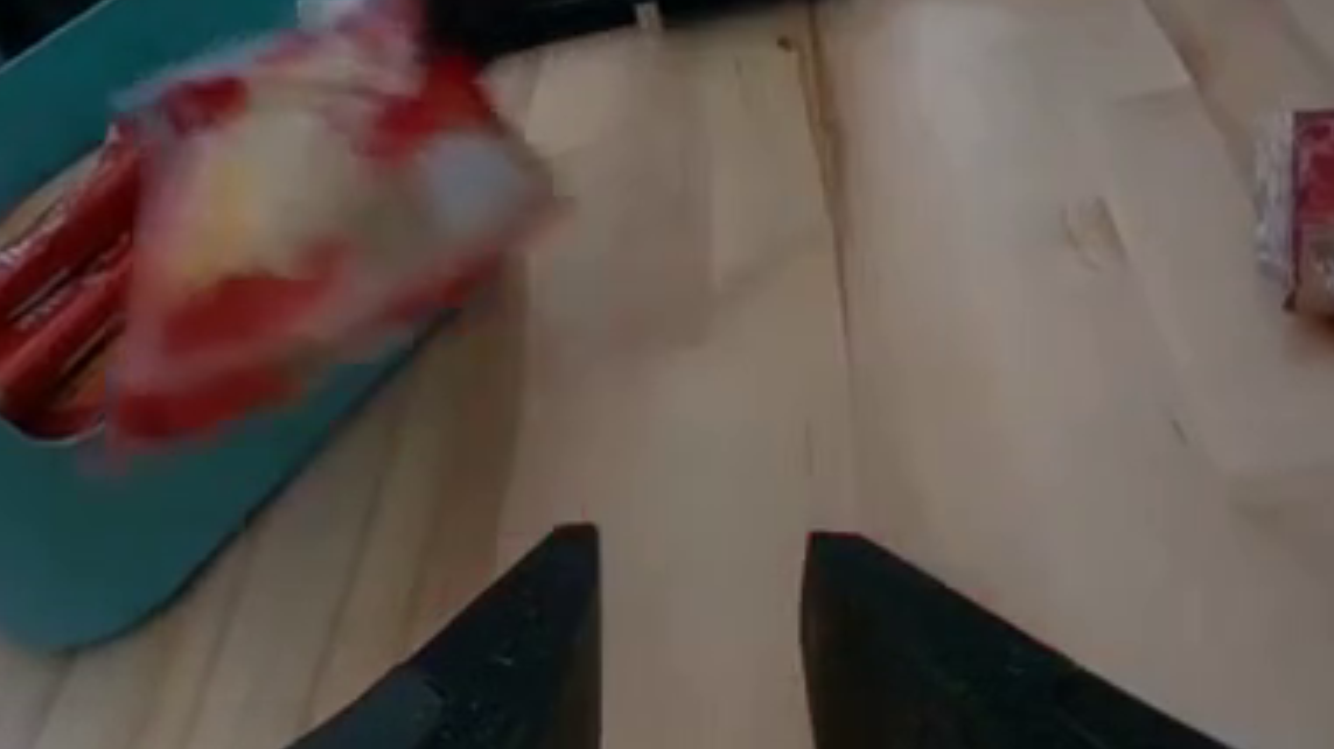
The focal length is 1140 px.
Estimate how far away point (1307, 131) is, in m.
0.376
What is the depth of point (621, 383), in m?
0.389
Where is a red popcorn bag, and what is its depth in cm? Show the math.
Location: (348, 183)
Endpoints: (133, 295), (484, 91)
Size in pixels = √((484 − 133)² + (295 − 91)²) = 406 px
Real size ≈ 8.7 cm
Depth = focal length × real size ÷ size in pixels = 1140 × 8.7 ÷ 406 = 24.4 cm
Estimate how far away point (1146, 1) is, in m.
0.474
